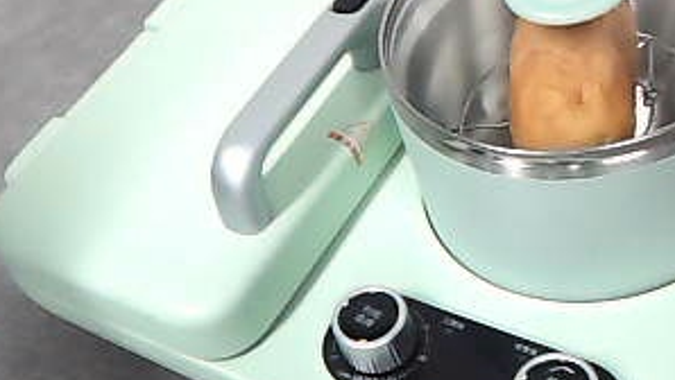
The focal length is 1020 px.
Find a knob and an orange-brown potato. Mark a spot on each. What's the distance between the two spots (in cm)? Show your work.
Knob: at (372, 326), depth ≈ 42.1 cm
Orange-brown potato: at (574, 73), depth ≈ 39.3 cm
Offset in the image plane ≈ 12.6 cm
Depth offset = 42.1 − 39.3 = 2.8 cm
Total distance = √(offset in the image plane² + depth offset²) = √(12.6² + 2.8²) = 12.9 cm
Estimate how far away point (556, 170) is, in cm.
36.7
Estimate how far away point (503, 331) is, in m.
0.43
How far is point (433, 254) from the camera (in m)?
0.46
